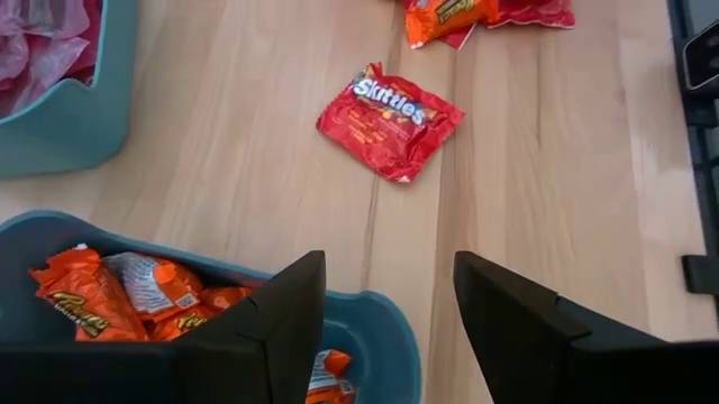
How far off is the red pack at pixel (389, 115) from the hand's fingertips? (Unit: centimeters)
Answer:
17.3 centimeters
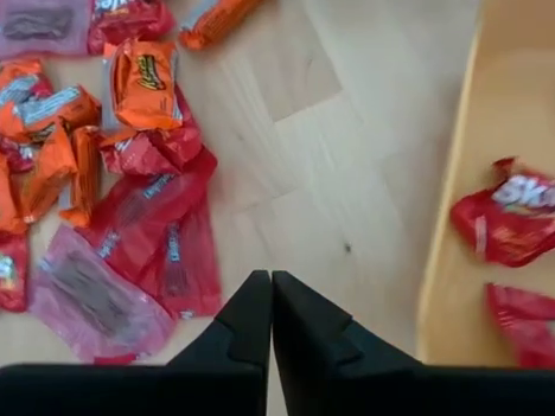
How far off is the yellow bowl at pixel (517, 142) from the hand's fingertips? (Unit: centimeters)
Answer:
18.3 centimeters
